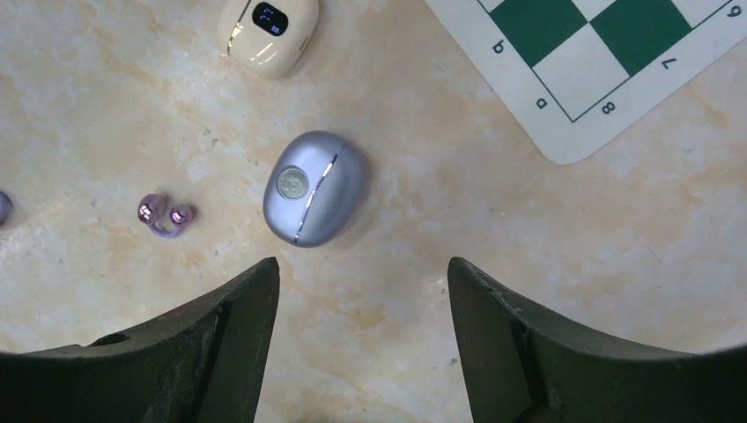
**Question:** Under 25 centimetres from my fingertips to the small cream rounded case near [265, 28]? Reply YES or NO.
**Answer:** YES

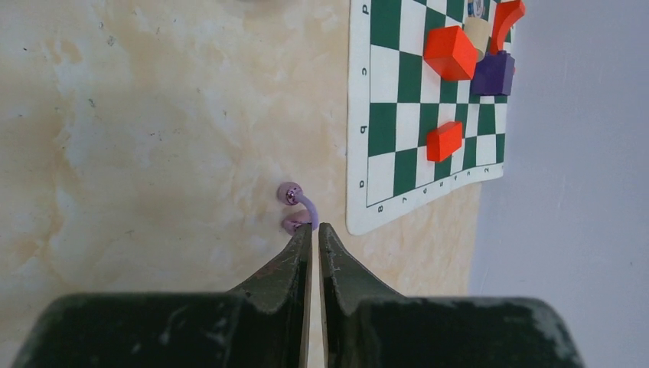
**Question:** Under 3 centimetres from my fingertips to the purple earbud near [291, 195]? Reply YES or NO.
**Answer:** NO

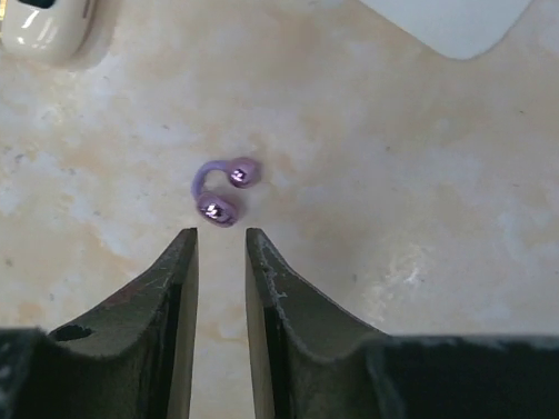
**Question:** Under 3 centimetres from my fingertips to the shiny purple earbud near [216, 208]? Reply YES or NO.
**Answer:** NO

